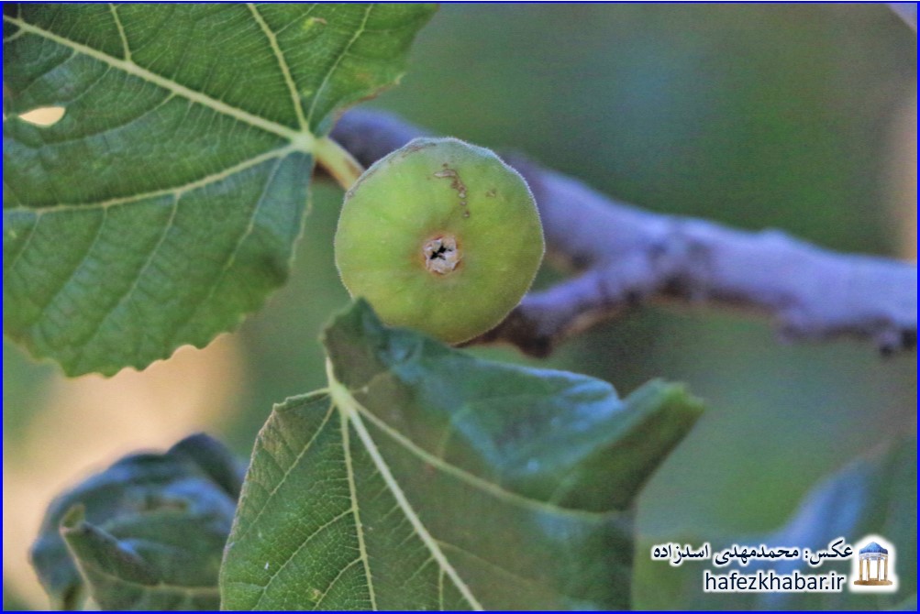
Depth-wise, the spot at pixel <233, 128> exceeds the spot at pixel <442, 263> by 5.0 centimeters.
The camera depth at the spot at pixel <472, 259> is 23.4 centimeters.
The distance between the camera and the green fig fruit at <439, 238> comes out to 23.3 centimeters.
From the viewpoint of this photo, the spot at pixel <233, 312> is 28.2 centimeters away.
A straight line from the spot at pixel <442, 263> to the green fig fruit at <439, 238> would be 0.4 centimeters long.
